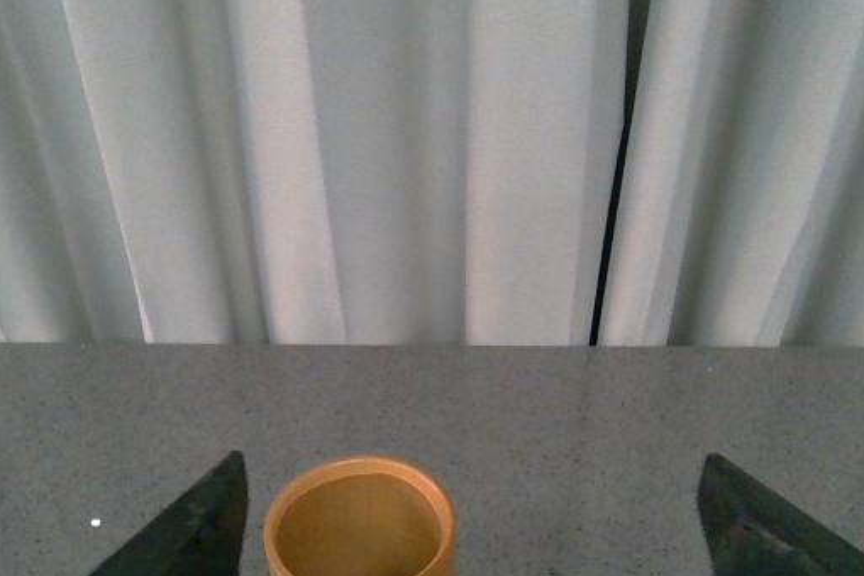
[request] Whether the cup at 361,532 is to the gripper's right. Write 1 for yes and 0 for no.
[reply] 0
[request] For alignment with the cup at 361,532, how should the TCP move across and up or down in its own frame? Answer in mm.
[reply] left 30 millimeters, then down 182 millimeters
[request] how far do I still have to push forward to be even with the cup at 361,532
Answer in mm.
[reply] ~154 millimeters
